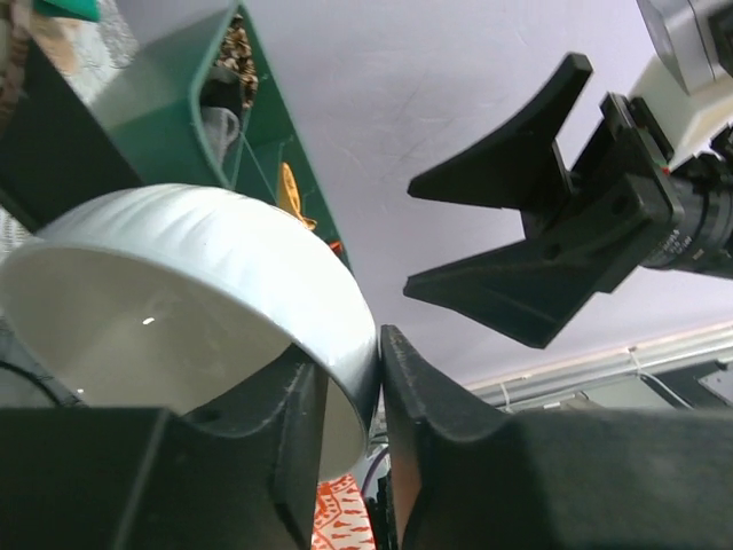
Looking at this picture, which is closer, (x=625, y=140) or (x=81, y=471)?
(x=81, y=471)

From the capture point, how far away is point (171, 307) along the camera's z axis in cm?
16.1

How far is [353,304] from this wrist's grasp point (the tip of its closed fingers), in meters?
0.031

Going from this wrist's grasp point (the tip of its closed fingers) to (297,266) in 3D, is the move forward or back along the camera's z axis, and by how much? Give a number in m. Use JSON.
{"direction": "back", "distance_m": 0.042}

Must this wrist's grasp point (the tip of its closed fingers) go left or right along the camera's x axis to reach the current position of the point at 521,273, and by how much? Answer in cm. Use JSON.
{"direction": "right", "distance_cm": 8.0}

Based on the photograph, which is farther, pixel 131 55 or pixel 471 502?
pixel 131 55

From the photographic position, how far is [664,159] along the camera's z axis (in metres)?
0.188

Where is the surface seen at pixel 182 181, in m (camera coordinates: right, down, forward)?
(-0.078, -0.043, 0.199)

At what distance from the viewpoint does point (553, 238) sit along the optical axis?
20.0 centimetres

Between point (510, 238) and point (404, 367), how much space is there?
1.606 feet

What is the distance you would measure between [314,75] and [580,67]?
24.6 cm

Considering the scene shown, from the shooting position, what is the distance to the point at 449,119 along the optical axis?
1.467 ft

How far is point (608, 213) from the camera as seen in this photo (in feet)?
0.593

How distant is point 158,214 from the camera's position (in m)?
0.095

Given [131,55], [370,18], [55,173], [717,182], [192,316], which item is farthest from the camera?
[370,18]

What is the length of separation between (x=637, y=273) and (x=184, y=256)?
675 mm

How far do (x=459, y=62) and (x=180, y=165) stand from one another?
0.315m

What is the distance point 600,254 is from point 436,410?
148mm

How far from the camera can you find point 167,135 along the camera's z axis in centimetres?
19.2

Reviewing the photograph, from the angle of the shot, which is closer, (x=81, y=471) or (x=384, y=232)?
(x=81, y=471)

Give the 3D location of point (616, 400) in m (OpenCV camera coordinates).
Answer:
(0.433, 0.202, 0.743)

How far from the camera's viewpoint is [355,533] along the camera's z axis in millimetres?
295

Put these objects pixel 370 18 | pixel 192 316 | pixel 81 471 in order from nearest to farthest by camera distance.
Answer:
pixel 81 471, pixel 192 316, pixel 370 18

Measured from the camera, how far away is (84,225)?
9.4 centimetres

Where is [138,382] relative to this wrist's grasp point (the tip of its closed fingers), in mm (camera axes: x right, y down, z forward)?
(-76, 18, 8)

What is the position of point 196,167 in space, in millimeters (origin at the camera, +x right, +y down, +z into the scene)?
(-70, -48, 194)

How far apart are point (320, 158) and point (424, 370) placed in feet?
1.284
